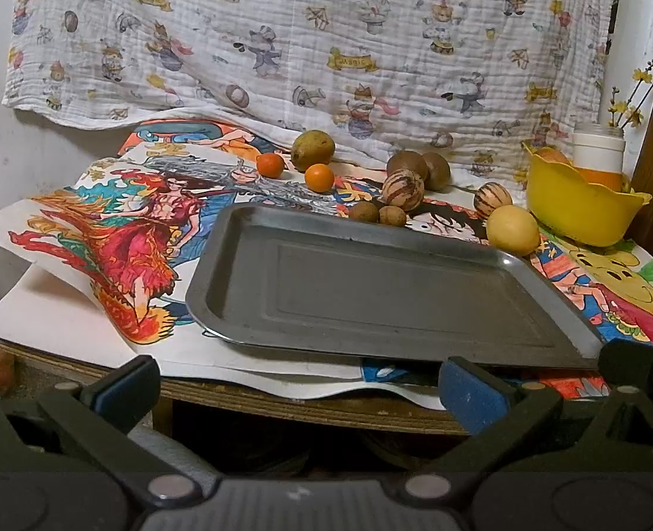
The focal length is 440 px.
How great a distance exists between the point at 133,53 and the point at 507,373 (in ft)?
2.108

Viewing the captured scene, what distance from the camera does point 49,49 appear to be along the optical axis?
0.537 m

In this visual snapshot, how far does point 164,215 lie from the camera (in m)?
0.356

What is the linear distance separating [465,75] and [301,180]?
305mm

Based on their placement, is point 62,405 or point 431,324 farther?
point 431,324

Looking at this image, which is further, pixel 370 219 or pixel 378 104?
pixel 378 104

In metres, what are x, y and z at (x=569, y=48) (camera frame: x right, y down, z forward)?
(0.404, -0.349, 0.571)

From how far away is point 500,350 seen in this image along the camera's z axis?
0.271 metres

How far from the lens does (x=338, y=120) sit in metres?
0.613

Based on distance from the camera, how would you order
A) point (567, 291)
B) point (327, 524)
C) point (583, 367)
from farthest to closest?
point (567, 291), point (583, 367), point (327, 524)

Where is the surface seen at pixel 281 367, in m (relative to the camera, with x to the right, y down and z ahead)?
(-0.023, 0.054, 0.226)

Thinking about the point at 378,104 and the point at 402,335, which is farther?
the point at 378,104

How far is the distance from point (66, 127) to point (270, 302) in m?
0.583

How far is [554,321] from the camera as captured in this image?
1.113 ft

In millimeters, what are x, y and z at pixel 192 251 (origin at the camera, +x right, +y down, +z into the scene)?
(-103, -10, 327)

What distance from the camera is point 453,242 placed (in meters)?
0.425

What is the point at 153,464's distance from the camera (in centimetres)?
6.2

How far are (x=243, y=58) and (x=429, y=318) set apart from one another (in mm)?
463

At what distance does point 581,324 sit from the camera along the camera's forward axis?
315mm

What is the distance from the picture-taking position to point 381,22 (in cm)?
54.9

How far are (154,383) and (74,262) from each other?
0.502ft

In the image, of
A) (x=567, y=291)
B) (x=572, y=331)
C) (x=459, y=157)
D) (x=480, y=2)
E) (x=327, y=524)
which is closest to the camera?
(x=327, y=524)

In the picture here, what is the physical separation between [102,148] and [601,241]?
0.789 metres
